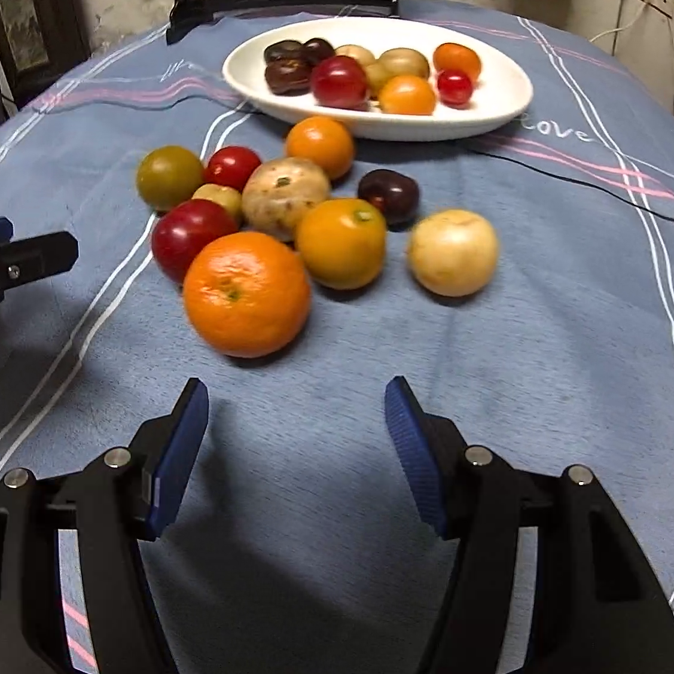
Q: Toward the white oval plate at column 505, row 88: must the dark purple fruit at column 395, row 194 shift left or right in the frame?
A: right
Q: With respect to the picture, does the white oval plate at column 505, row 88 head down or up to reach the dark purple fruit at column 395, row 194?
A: down
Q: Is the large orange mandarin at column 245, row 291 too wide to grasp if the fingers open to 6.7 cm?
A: no
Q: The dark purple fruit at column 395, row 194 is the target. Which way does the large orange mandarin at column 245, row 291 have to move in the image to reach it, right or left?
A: right
